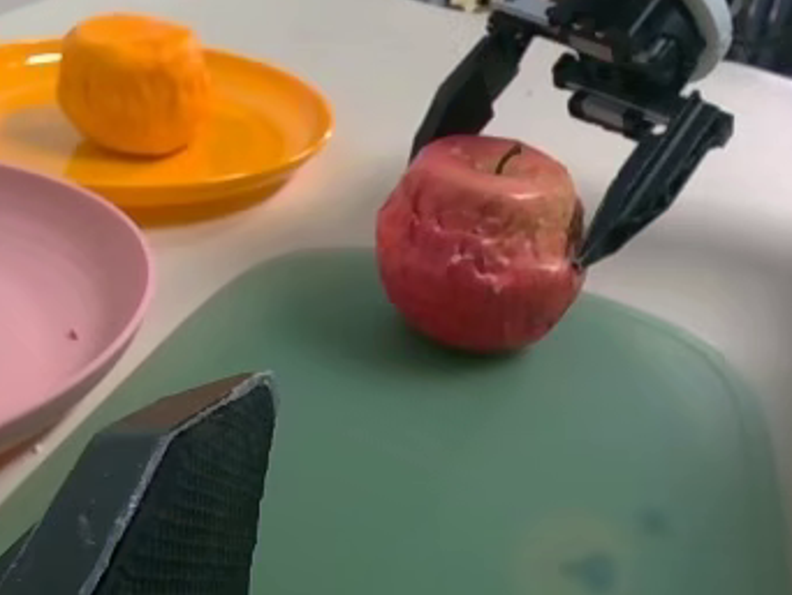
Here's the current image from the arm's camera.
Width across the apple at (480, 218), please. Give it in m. 0.07 m
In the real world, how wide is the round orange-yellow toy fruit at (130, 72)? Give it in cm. 6 cm
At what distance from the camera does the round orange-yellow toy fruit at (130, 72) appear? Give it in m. 0.39 m
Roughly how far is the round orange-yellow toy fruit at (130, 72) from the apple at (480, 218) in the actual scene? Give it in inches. 8 in
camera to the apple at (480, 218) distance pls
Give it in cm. 30 cm
